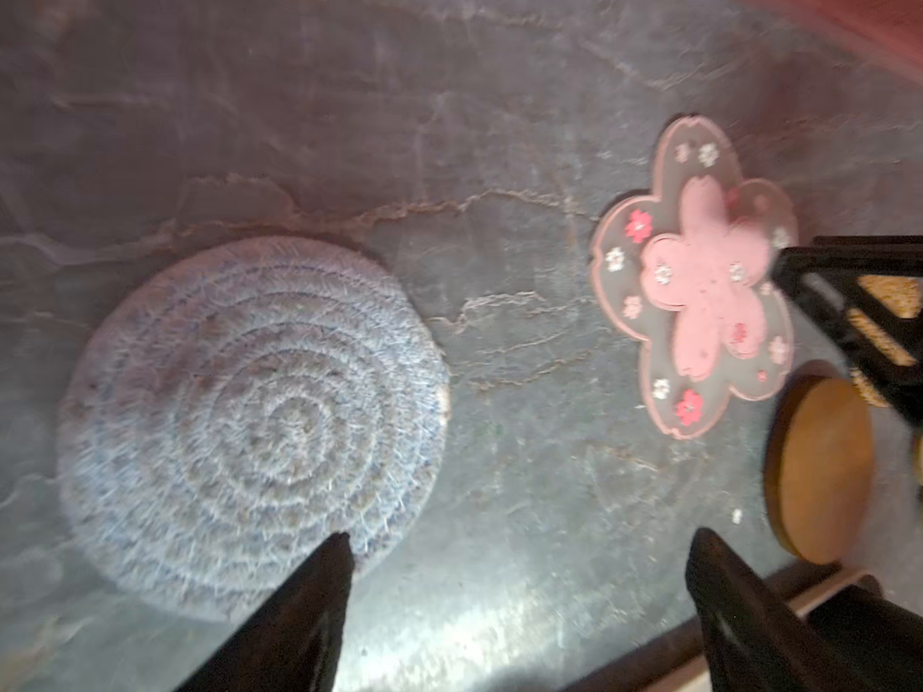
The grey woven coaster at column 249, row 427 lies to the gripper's left.
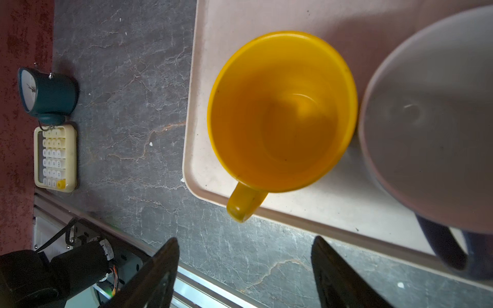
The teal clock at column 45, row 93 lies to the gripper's left.
